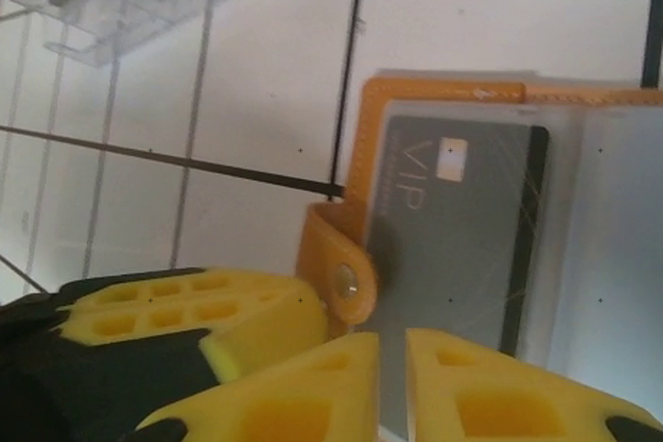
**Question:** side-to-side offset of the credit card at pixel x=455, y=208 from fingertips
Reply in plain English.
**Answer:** Measured left/right from the fingertips, the credit card at pixel x=455, y=208 sits 1.7 centimeters to the right.

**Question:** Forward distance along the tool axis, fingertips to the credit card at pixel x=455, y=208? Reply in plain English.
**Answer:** The along-axis distance from the fingertips to the credit card at pixel x=455, y=208 works out to 5.7 centimeters.

